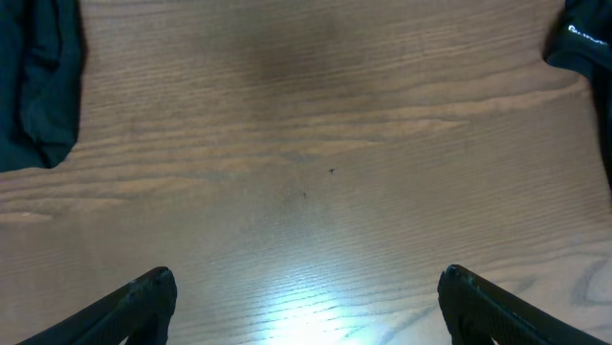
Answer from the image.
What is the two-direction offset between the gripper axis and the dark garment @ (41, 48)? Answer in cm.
left: 26.1, then up: 4.9
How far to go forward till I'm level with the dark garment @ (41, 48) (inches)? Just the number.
10.0
